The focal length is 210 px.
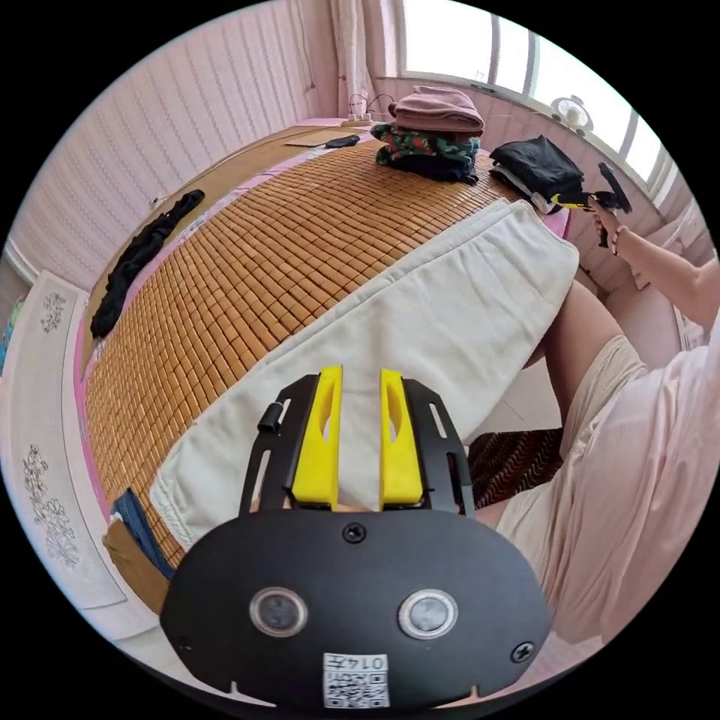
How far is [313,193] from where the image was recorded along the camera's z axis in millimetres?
466

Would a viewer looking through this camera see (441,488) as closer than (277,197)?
Yes

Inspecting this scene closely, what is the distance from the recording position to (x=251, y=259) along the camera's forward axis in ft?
1.31

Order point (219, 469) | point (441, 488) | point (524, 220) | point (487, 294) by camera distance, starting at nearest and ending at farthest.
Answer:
point (441, 488) → point (219, 469) → point (487, 294) → point (524, 220)

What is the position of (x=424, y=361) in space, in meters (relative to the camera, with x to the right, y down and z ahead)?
(0.083, -0.007, 0.272)

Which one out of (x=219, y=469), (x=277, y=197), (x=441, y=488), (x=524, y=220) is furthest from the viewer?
(x=277, y=197)

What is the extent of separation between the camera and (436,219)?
0.39 meters

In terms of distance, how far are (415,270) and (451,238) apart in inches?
4.66

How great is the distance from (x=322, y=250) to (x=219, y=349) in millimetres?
278

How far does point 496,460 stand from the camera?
469 millimetres

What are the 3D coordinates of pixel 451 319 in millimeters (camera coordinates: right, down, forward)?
(131, -70, 286)

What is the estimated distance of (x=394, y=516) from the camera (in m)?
0.05

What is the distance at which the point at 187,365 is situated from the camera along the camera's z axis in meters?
0.33

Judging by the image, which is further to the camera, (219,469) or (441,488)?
(219,469)

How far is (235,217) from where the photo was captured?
47.3cm

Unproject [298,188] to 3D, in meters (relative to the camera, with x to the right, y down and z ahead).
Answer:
(-0.194, -0.542, 0.485)

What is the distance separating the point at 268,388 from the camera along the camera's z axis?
0.849 ft

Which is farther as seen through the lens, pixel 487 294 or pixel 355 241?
pixel 355 241

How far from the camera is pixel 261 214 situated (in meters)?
0.45

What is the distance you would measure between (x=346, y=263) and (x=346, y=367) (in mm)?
218

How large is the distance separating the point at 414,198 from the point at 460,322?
0.39 m

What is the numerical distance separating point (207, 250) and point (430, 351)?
24.65 inches

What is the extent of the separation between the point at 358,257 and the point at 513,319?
0.30 m
